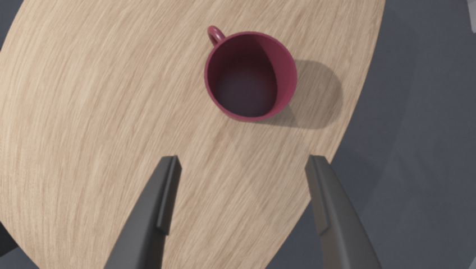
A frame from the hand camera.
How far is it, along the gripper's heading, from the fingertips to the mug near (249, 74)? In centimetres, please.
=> 18.6 cm.
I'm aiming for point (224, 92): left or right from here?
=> Left.
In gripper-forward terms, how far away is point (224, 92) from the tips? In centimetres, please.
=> 16.8 cm.
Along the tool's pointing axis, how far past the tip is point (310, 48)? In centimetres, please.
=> 22.3 cm.
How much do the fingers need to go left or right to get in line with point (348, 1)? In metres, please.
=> 0.190 m right.
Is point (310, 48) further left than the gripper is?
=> No.
